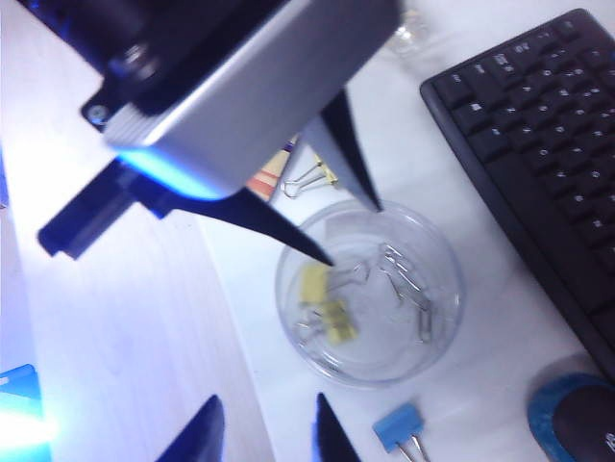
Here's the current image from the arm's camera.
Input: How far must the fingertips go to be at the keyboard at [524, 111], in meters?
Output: 0.292 m.
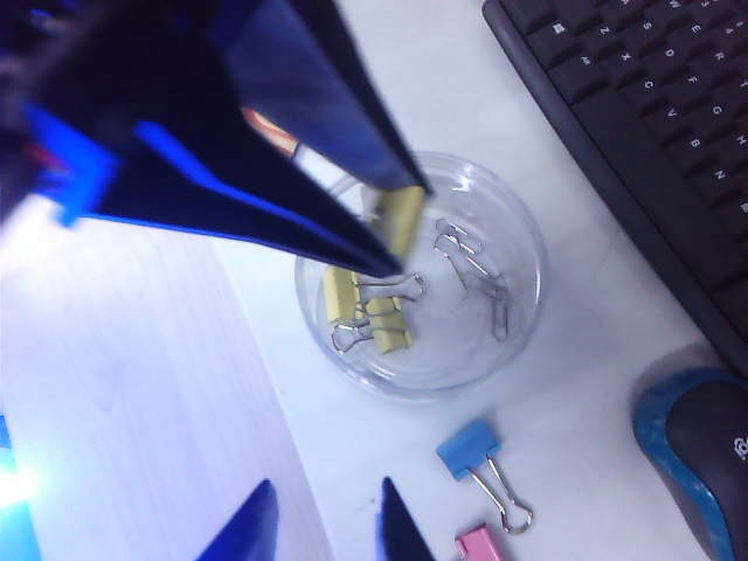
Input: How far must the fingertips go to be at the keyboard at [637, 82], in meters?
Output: 0.265 m.
